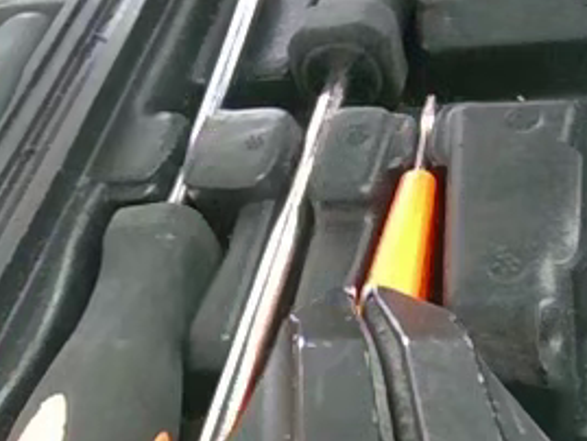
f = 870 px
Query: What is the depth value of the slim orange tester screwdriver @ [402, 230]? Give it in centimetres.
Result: 13 centimetres
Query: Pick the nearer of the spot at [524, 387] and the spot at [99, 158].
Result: the spot at [524, 387]
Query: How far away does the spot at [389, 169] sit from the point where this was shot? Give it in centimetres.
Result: 14 centimetres
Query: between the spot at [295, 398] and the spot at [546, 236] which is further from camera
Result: the spot at [546, 236]
